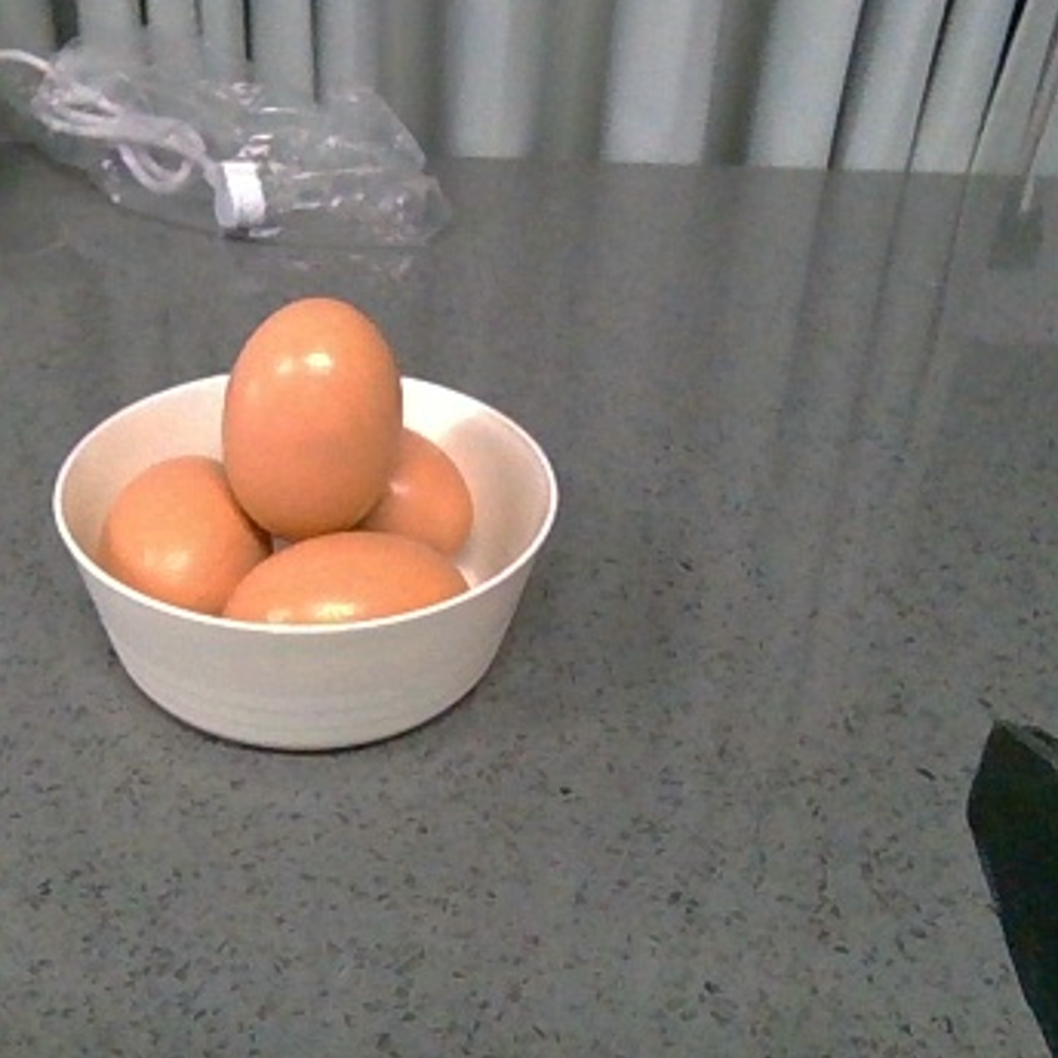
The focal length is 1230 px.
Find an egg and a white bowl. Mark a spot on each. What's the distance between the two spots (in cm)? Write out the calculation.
Egg: at (315, 382), depth ≈ 27.5 cm
White bowl: at (349, 684), depth ≈ 25.8 cm
Offset across the image ≈ 6.5 cm
Depth offset = 27.5 − 25.8 = 1.7 cm
Distance = √(offset across the image² + depth offset²) = √(6.5² + 1.7²) = 6.7 cm
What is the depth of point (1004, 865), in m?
0.097
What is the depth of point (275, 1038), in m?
0.218
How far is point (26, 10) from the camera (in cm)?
67.8
